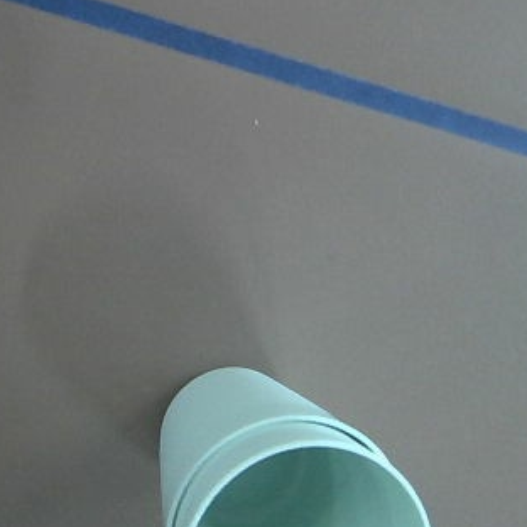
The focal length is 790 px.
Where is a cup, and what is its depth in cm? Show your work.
Location: (342, 524)
Edge pixels: (162, 486), (411, 486)
Size in the image = 411 - 162 = 249 px
True size ~ 8.5 cm
Depth = focal length * true size / size in the image = 790 * 8.5 / 249 = 27.0 cm
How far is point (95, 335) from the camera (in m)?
0.319
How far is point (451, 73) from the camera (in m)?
0.337
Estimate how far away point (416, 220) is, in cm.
33.9
